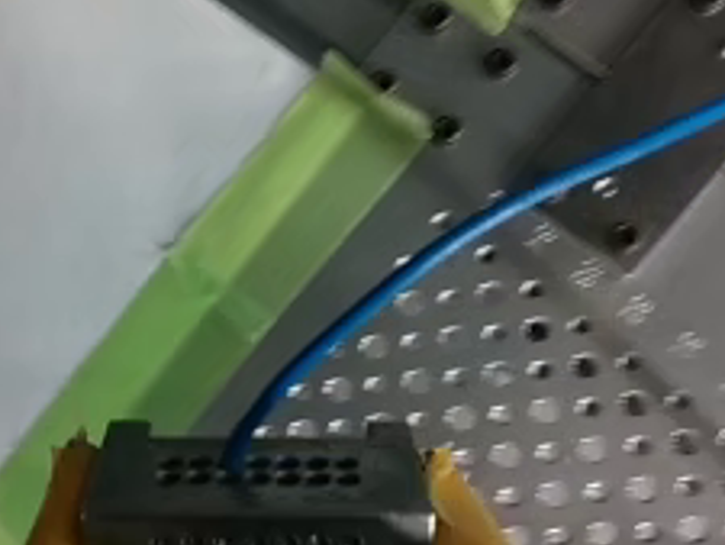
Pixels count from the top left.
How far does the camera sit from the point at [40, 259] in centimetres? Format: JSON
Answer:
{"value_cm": 37.8}
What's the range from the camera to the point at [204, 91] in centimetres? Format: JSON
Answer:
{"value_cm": 38.1}
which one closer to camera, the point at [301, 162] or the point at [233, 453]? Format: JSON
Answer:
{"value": "point at [233, 453]"}
